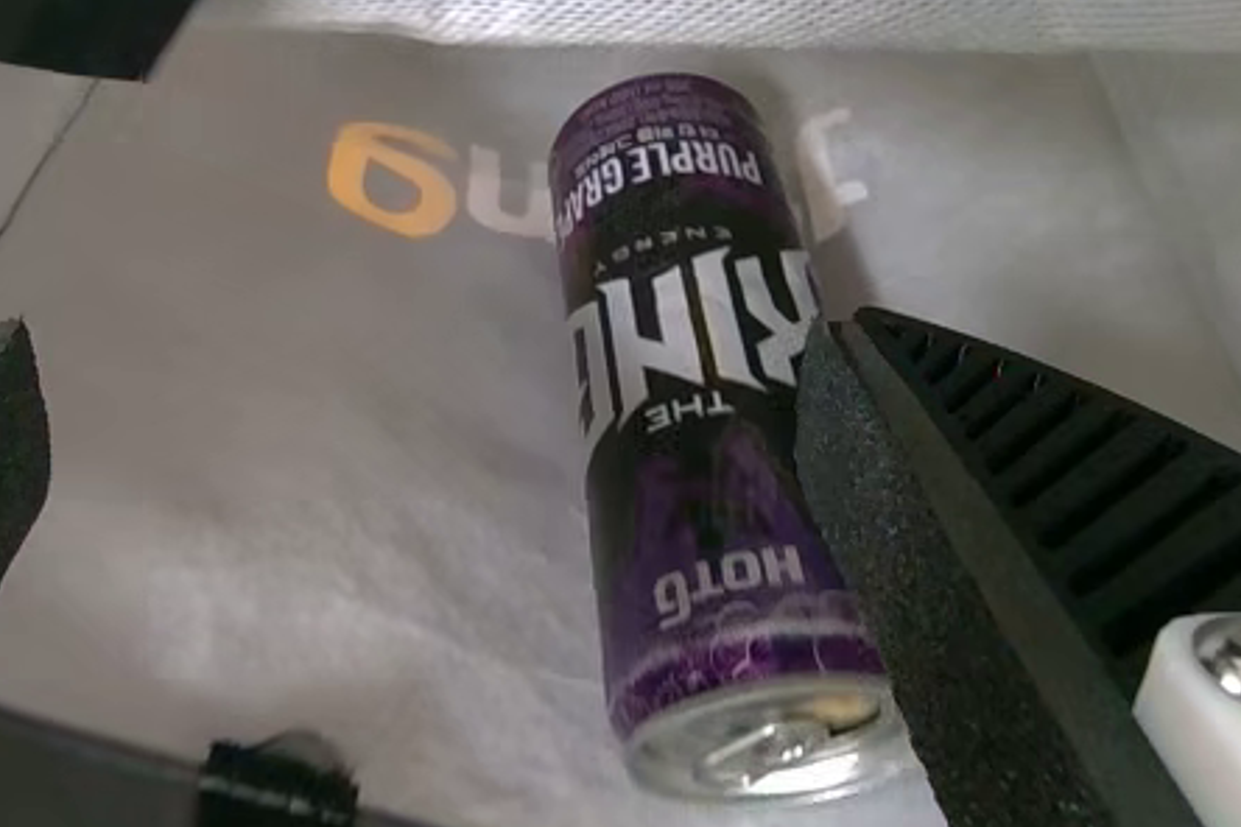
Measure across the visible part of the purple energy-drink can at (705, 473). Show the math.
True size ~ 16.5 cm
Edge pixels: (627, 79), (770, 794)
Size in pixels = sqrt((770 - 627)**2 + (794 - 79)**2) = 729 px
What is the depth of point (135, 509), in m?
0.196
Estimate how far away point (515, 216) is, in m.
0.304
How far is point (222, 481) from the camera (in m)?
0.209
